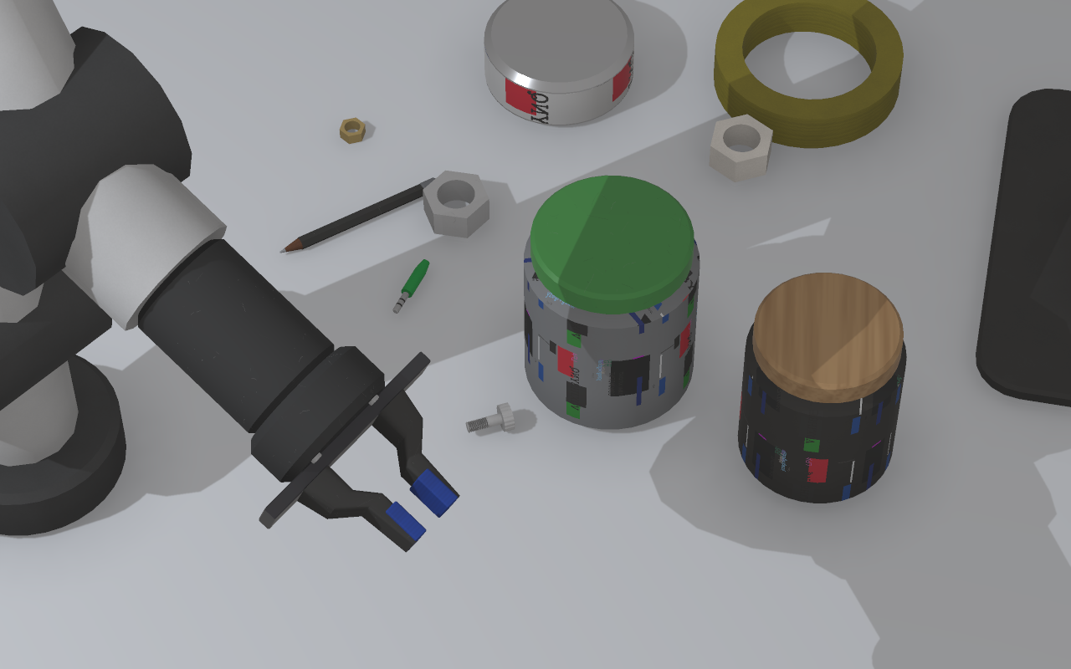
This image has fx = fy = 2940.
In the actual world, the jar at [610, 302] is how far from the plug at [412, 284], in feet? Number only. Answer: 0.6
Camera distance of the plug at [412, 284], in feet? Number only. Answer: 5.2
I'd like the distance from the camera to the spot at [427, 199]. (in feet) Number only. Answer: 5.3
